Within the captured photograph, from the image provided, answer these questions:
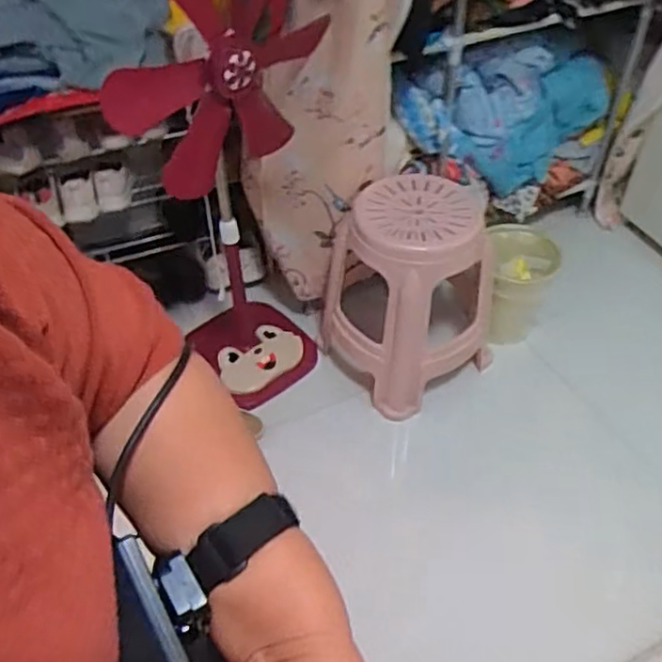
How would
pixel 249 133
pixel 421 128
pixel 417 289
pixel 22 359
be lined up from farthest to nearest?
pixel 421 128
pixel 417 289
pixel 249 133
pixel 22 359

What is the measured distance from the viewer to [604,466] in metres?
1.850

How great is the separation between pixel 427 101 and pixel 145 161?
697mm

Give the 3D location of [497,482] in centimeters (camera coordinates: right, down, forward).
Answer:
(50.1, 45.6, 200.8)

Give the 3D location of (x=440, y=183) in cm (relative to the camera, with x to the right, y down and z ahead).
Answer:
(24.8, -33.3, 151.4)

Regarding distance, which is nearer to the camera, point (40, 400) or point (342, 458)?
point (40, 400)

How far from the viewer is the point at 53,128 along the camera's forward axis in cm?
143.1

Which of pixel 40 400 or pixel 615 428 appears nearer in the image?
pixel 40 400

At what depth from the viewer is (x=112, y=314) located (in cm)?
35.2

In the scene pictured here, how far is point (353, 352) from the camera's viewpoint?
1.620m

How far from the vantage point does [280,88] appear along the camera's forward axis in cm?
136.6

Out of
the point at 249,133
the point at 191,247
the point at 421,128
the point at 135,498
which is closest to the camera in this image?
the point at 135,498

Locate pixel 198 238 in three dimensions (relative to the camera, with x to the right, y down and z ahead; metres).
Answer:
(-0.348, -0.244, 1.759)

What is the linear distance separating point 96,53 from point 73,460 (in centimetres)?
125.1

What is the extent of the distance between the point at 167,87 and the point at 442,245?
609 millimetres

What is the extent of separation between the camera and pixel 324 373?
5.580 feet

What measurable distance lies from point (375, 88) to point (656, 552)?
1.298 metres

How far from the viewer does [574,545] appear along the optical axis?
70.19 inches

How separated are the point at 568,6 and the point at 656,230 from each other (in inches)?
29.61

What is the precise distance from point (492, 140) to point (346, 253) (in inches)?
20.09

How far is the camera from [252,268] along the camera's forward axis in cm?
186.4

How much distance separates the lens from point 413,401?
1596 mm
